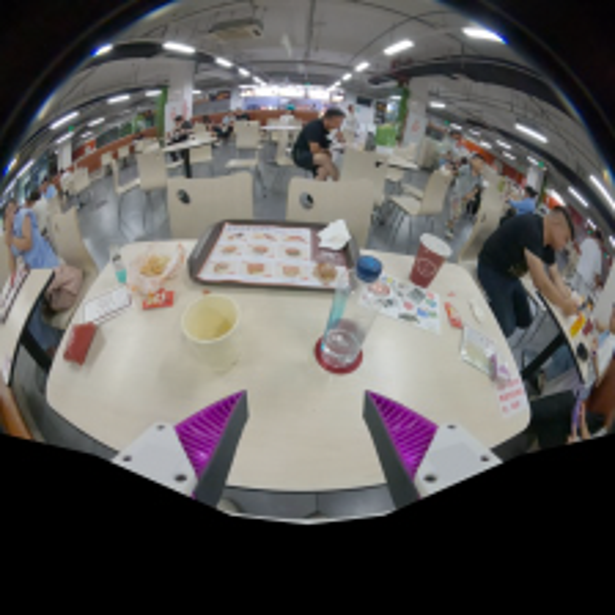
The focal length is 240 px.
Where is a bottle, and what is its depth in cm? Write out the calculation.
Pixel: (355, 308)
Edge pixels: (333, 307), (371, 317)
Size in pixels = √((371 - 333)² + (317 - 307)²) = 39 px
Physical size ≈ 4.9 cm
Distance from the camera = focal length · physical size / size in pixels = 240 · 4.9 / 39 = 30.2 cm
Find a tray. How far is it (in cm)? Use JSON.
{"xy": [350, 253], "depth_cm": 60.9}
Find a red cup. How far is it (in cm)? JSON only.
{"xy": [432, 253], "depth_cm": 51.6}
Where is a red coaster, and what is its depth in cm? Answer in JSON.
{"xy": [350, 369], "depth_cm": 41.1}
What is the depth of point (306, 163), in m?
1.98
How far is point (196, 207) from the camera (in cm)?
78.5
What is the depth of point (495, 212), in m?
1.15
